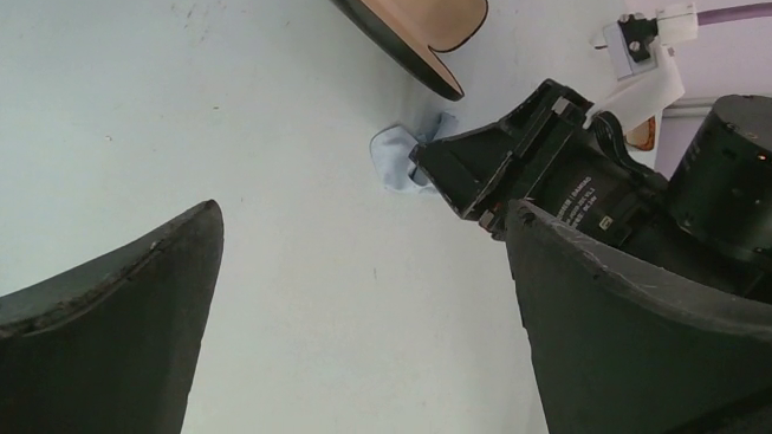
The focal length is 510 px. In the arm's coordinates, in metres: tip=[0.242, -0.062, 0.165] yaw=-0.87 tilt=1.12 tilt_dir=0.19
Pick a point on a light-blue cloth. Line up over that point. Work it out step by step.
Light-blue cloth: at (393, 144)
Where the gripper would land: (146, 191)
Gap right in the picture ≈ 0.191 m
Gap up in the picture ≈ 0.028 m
Picture right, in the arm's axes = (cos(yaw), sin(yaw)) = (cos(-0.87), sin(-0.87)) = (0.645, -0.764)
Picture up, in the arm's axes = (-sin(yaw), cos(yaw)) = (0.764, 0.645)
Move = gap right * picture right + gap up * picture up = 0.191 * (0.645, -0.764) + 0.028 * (0.764, 0.645) = (0.145, -0.128) m
New position = tip + move = (0.242, -0.062) + (0.145, -0.128) = (0.387, -0.190) m
Distance to move = sqrt(0.145^2 + (-0.128)^2) = 0.193 m
Lined up to begin with (within 0.02 m)? 0.193 >= 0.02, so no
